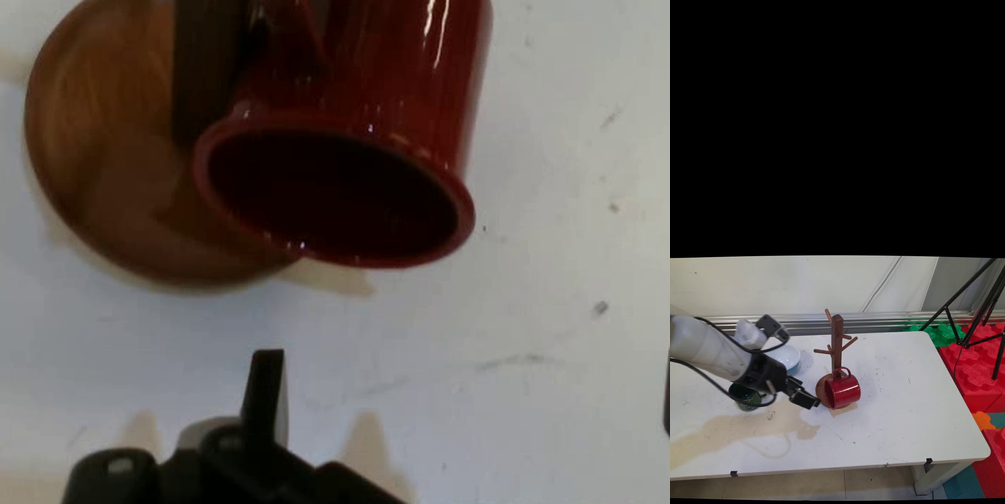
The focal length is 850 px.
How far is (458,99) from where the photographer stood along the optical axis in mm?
279

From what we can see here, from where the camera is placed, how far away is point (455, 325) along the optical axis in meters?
0.381

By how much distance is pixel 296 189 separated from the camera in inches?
13.15

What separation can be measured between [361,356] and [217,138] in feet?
0.441

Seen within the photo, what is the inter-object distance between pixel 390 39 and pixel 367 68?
0.014 meters

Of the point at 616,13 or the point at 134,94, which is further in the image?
the point at 616,13

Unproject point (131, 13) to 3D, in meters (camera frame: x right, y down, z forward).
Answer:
(-0.091, -0.107, 0.381)

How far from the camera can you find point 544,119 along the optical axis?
422 mm

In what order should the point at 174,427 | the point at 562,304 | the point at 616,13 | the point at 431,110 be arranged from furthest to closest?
the point at 616,13
the point at 562,304
the point at 174,427
the point at 431,110

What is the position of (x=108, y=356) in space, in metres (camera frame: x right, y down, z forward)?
(-0.093, 0.043, 0.353)

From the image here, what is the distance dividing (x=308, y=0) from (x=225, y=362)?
0.169 m

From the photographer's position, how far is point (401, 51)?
270 millimetres

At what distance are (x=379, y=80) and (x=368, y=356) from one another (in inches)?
5.72

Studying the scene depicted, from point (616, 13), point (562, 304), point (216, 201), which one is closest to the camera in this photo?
point (216, 201)

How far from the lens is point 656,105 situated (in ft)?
1.426

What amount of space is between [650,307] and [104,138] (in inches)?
10.11

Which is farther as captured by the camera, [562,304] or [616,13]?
[616,13]

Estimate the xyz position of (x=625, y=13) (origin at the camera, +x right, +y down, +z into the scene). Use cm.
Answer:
(15.1, -12.4, 44.9)

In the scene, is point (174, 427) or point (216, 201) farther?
point (174, 427)

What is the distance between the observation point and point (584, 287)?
39.8 centimetres

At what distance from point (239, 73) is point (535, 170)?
6.99 inches

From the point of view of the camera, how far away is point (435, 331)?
0.379m

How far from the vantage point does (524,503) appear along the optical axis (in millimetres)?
364
